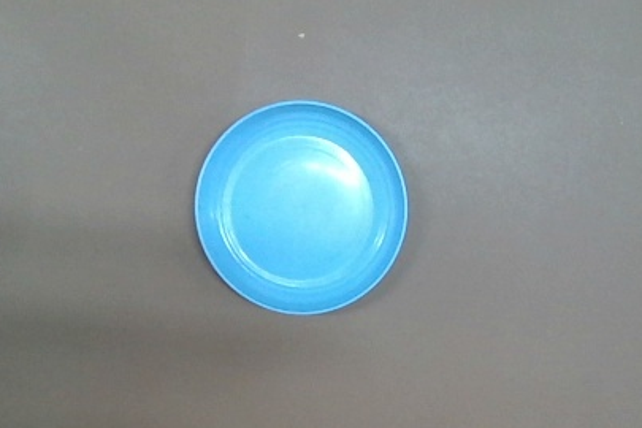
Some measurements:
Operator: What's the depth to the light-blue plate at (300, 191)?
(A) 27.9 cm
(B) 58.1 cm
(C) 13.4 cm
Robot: B
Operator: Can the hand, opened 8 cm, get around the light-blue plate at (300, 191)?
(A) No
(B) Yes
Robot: A
